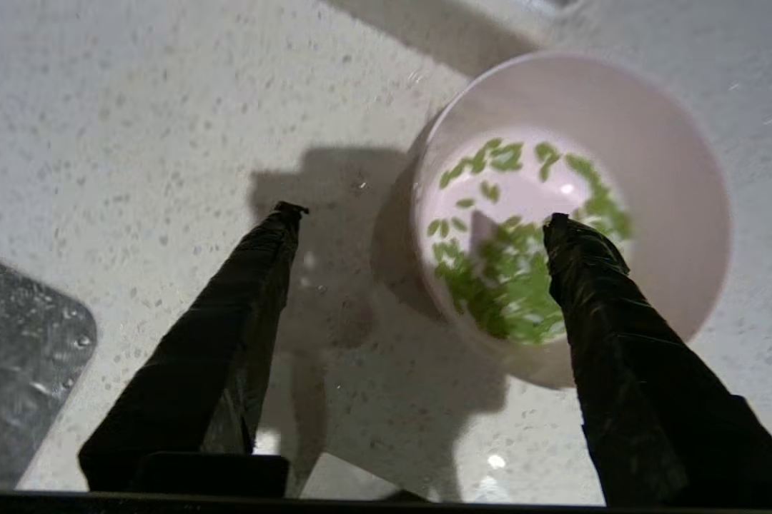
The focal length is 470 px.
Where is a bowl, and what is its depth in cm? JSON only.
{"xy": [558, 118], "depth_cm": 18.2}
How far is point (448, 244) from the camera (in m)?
0.187
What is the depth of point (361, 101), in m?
0.193
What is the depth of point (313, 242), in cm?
18.3
